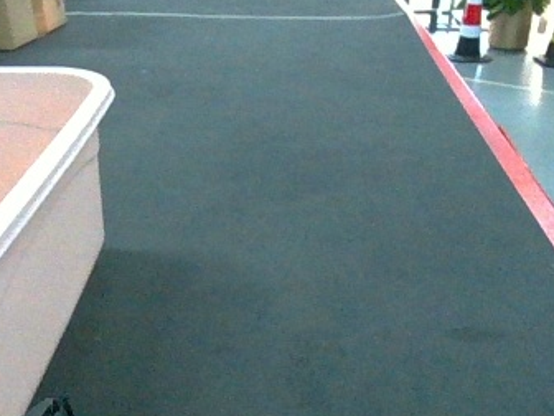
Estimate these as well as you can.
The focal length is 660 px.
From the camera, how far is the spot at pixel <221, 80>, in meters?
It's roughly 1.082 m from the lens.
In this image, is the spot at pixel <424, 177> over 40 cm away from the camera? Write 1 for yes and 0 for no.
1
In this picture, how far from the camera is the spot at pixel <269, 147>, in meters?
Depth: 0.820 m.
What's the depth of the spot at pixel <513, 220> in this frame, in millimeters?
Around 642 mm.
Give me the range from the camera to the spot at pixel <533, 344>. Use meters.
Roughly 0.462 m from the viewpoint.
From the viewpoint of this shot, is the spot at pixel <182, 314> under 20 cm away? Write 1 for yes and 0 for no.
0
